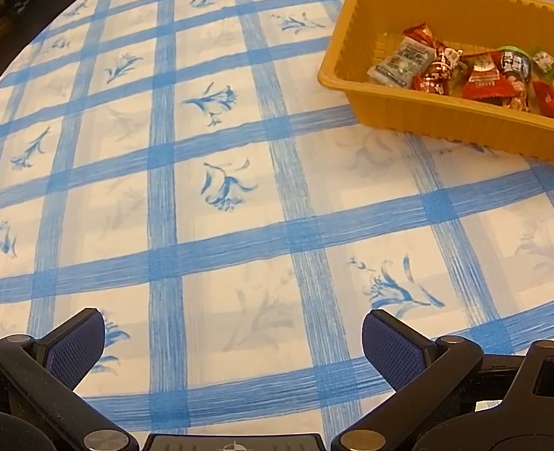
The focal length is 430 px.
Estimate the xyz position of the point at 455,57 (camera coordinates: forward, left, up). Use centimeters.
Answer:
(38.1, -17.8, 16.0)

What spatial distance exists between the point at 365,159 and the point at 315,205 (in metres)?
0.06

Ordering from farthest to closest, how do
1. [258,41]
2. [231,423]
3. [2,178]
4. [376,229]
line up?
[258,41] > [2,178] > [376,229] > [231,423]

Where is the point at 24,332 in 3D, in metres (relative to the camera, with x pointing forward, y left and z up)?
(0.319, 0.210, -0.093)

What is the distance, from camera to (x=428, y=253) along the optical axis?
0.31 m

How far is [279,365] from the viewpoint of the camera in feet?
0.93

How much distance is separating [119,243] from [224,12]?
36.2cm

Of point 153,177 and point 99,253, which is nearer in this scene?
point 99,253

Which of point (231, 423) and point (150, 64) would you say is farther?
point (150, 64)

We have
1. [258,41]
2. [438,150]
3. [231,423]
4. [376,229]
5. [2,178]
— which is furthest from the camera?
[258,41]

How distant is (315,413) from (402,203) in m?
0.17

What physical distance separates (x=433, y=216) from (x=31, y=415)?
0.32m

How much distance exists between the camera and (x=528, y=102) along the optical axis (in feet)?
1.25

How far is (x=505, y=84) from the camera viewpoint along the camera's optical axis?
36.0 centimetres

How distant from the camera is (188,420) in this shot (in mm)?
269

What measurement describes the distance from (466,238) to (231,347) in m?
0.19

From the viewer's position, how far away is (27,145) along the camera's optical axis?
45.0cm

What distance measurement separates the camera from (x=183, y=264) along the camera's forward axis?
337mm

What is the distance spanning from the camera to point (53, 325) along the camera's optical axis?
12.59 inches

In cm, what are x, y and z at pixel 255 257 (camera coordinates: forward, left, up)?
(33.3, 1.7, -2.4)

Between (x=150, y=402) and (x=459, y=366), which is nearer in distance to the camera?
(x=459, y=366)

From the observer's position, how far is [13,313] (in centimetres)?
32.9

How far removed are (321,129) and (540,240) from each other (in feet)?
0.71
